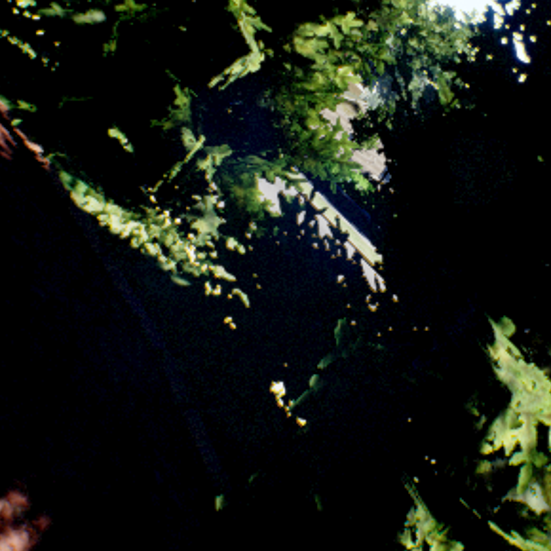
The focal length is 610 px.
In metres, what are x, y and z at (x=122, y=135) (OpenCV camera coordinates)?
(-1.77, -1.71, 7.37)

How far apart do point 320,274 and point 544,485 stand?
210 cm

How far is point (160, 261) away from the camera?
24.1 ft

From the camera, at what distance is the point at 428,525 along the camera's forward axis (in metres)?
4.23

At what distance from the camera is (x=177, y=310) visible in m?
6.73

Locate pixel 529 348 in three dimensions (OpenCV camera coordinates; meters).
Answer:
(2.30, 0.63, 5.44)

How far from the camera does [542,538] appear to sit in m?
4.52

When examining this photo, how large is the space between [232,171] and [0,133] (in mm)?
2610

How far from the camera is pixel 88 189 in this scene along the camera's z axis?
7.48 m

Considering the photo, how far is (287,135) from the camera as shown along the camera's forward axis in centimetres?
904

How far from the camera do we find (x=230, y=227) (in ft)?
20.5

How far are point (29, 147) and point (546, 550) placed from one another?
6311 mm

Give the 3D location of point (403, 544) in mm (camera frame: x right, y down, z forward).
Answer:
(842, 1626, 4153)

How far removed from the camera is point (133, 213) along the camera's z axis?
26.0 feet

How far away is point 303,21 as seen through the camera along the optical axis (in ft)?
26.5

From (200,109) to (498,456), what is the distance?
5.81 metres
